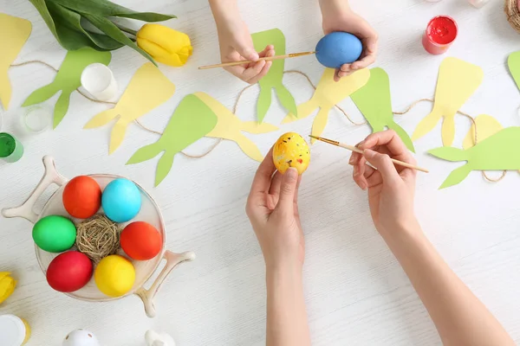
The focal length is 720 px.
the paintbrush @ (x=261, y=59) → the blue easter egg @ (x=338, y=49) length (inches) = 4
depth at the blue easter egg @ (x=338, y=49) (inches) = 34
